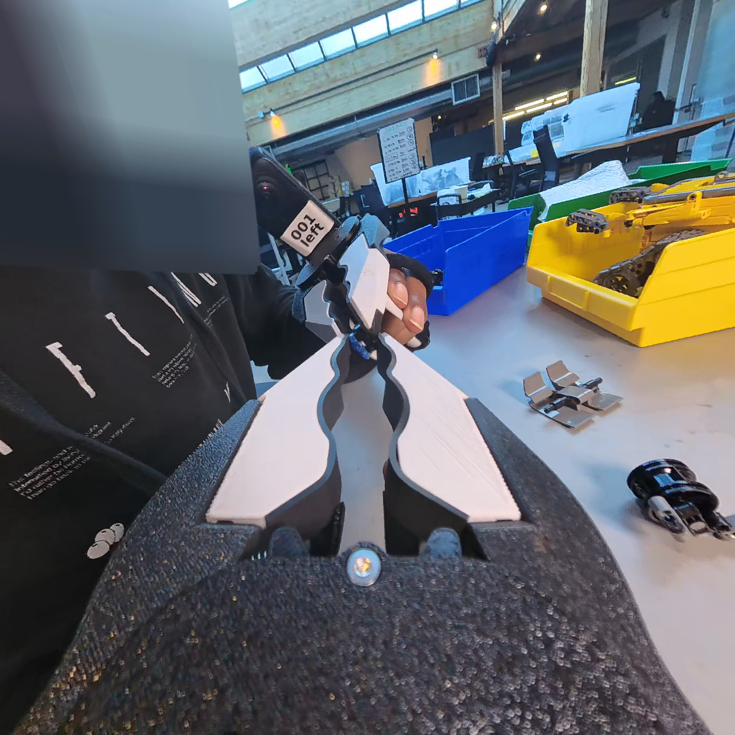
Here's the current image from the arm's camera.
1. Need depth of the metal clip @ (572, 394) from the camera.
approx. 0.254 m
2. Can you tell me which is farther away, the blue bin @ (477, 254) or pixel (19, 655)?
the blue bin @ (477, 254)
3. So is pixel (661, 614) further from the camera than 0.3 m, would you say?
no
